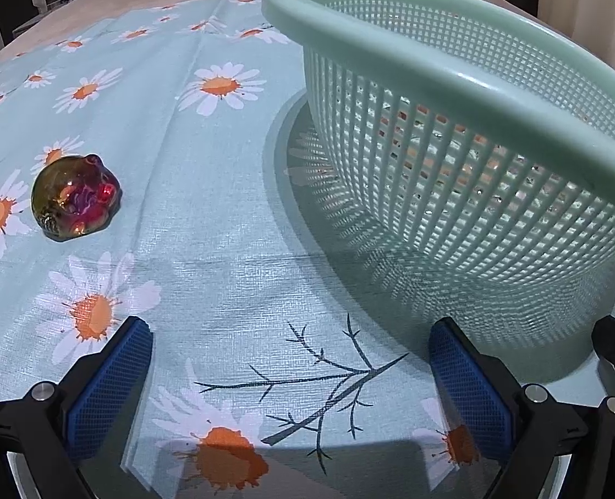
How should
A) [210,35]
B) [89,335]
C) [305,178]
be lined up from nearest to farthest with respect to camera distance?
[89,335]
[305,178]
[210,35]

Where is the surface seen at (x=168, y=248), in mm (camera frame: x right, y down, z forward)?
(-53, 0, 122)

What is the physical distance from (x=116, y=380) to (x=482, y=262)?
4.48 inches

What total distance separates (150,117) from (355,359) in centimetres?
17.0

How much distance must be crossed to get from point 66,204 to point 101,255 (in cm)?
2.9

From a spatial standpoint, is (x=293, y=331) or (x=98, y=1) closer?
(x=293, y=331)

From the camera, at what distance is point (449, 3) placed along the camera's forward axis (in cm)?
16.2

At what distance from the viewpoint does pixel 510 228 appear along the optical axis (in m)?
0.076

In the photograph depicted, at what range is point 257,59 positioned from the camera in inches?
8.15

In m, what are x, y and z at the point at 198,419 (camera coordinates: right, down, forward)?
(-0.032, 0.052, 0.089)

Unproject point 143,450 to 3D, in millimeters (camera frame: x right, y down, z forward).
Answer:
(-47, 61, 80)

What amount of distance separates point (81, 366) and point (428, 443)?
101 mm

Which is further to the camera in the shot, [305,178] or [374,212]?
[305,178]

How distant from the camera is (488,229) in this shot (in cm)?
8.1

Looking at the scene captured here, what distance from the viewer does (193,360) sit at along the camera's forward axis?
0.100m

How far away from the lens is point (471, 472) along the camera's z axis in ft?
0.257

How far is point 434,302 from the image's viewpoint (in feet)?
0.383

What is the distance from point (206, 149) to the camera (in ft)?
0.502

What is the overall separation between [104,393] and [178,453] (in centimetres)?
2.9

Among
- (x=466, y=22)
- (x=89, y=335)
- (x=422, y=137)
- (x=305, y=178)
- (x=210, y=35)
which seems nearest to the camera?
(x=422, y=137)

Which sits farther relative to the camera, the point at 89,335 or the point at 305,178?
the point at 305,178

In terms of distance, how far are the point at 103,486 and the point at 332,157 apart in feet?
0.450

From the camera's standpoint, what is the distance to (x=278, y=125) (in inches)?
6.43
